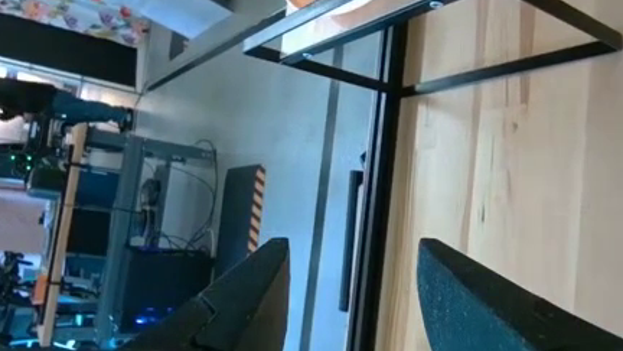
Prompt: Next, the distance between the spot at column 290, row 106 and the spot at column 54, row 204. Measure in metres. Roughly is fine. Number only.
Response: 1.7

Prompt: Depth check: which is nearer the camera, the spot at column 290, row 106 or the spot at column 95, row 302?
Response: spot at column 290, row 106

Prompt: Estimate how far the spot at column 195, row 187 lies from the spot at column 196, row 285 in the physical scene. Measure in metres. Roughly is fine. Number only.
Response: 0.7

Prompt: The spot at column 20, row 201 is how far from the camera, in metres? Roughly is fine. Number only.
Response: 3.5

